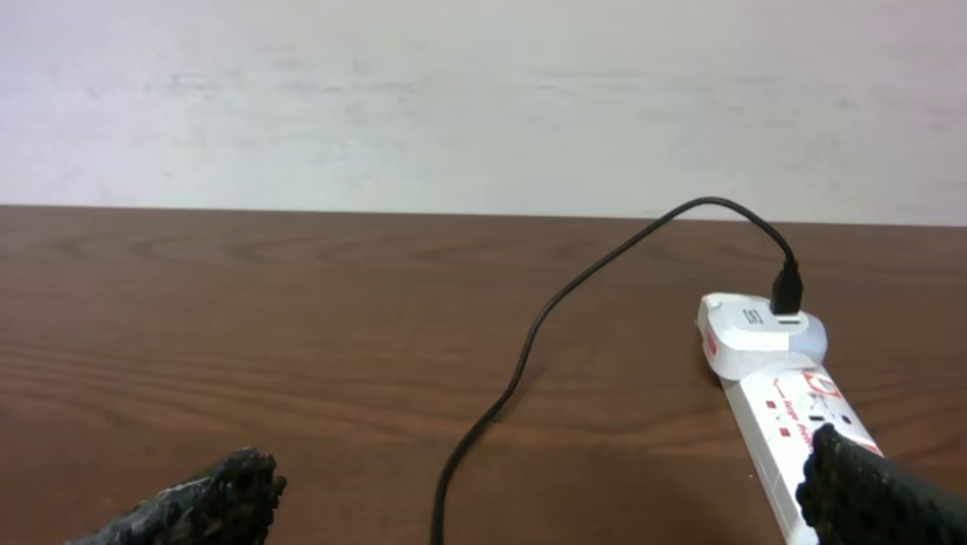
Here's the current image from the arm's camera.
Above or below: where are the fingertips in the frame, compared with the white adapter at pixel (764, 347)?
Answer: below
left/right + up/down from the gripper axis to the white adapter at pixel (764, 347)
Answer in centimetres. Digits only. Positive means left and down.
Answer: (-15, 9)
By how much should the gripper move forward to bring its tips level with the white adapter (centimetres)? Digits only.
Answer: 21
